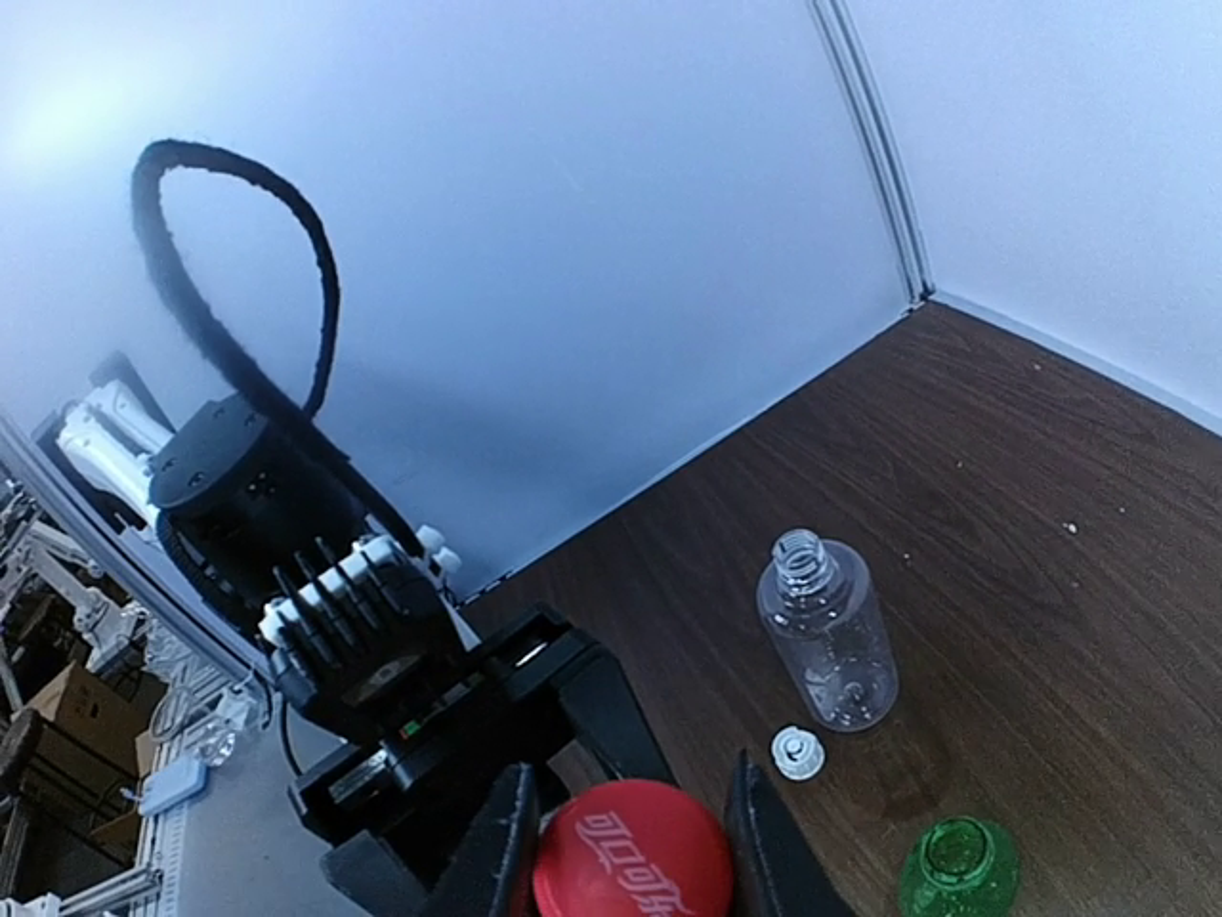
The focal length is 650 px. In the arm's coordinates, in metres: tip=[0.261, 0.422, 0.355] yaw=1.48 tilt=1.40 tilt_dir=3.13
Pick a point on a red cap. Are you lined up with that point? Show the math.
Red cap: pixel (634, 849)
Going straight down, the gripper lands at: (630, 802)
Error right in the picture ≈ 0.003 m
Error up in the picture ≈ -0.011 m
Picture right, in the arm's axes = (cos(yaw), sin(yaw)) = (cos(1.48), sin(1.48)) = (0.091, 0.996)
Picture up, in the arm's axes = (-sin(yaw), cos(yaw)) = (-0.996, 0.091)
Move = error right · picture right + error up · picture up = 0.003 · (0.091, 0.996) + (-0.011) · (-0.996, 0.091) = (0.011, 0.002) m
Target = tip + move = (0.261, 0.422) + (0.011, 0.002) = (0.272, 0.424) m
Distance to move = √(0.011² + 0.002²) = 0.011 m
Lined up (within 0.02 m)? 0.011 < 0.02, so yes
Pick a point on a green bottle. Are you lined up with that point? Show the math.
Green bottle: pixel (961, 870)
Going straight down, the gripper lands at: (630, 802)
Error right in the picture ≈ 0.053 m
Error up in the picture ≈ 0.021 m, after correcting for the viewing angle (in raw pixels, the point is below the landing spot)
Picture right, in the arm's axes = (cos(yaw), sin(yaw)) = (cos(1.48), sin(1.48)) = (0.091, 0.996)
Picture up, in the arm's axes = (-sin(yaw), cos(yaw)) = (-0.996, 0.091)
Move = error right · picture right + error up · picture up = 0.053 · (0.091, 0.996) + 0.021 · (-0.996, 0.091) = (-0.016, 0.055) m
Target = tip + move = (0.261, 0.422) + (-0.016, 0.055) = (0.245, 0.477) m
Distance to move = √((-0.016)² + 0.055²) = 0.057 m
Lined up (within 0.02 m)? 0.057 ≥ 0.02, so no
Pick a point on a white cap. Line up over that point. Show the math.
White cap: pixel (799, 755)
Going straight down, the gripper lands at: (630, 802)
Error right in the picture ≈ -0.023 m, after correcting for the viewing angle (in raw pixels, the point is right of the landing spot)
Error up in the picture ≈ 0.164 m
Picture right, in the arm's axes = (cos(yaw), sin(yaw)) = (cos(1.48), sin(1.48)) = (0.091, 0.996)
Picture up, in the arm's axes = (-sin(yaw), cos(yaw)) = (-0.996, 0.091)
Move = error right · picture right + error up · picture up = -0.023 · (0.091, 0.996) + 0.164 · (-0.996, 0.091) = (-0.165, -0.008) m
Target = tip + move = (0.261, 0.422) + (-0.165, -0.008) = (0.096, 0.414) m
Distance to move = √((-0.165)² + (-0.008)²) = 0.165 m
Lined up before the move (within 0.02 m)? 0.165 ≥ 0.02, so no
